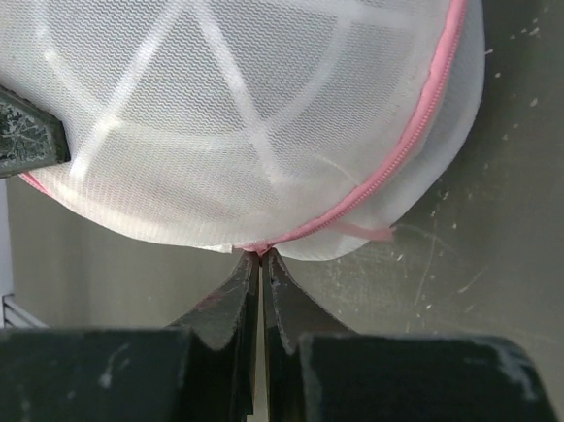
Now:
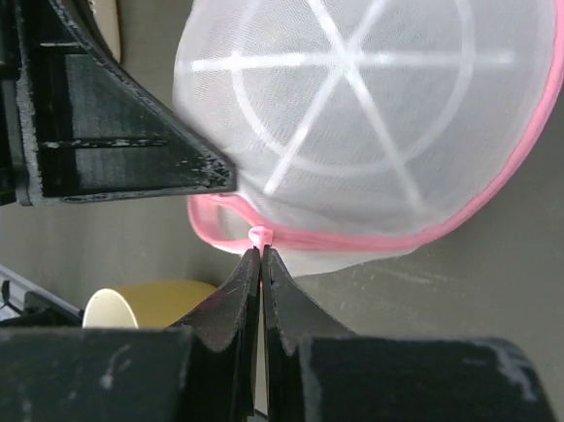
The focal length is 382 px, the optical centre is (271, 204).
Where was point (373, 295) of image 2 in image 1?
hidden
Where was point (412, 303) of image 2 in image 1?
hidden
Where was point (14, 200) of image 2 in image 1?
moved
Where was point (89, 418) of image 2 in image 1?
on the gripper
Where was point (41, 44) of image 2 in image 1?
out of view
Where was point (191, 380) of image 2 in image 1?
on the gripper
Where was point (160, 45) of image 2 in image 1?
hidden
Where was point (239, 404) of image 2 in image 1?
on the gripper
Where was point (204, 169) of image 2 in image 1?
moved
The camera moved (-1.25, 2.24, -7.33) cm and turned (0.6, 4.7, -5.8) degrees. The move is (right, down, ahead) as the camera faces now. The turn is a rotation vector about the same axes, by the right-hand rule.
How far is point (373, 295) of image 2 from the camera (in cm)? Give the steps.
In image 1: hidden, so can't triangulate
Estimated depth ≈ 27.0 cm
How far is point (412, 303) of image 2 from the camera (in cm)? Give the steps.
In image 1: hidden, so can't triangulate
Estimated depth ≈ 25.4 cm
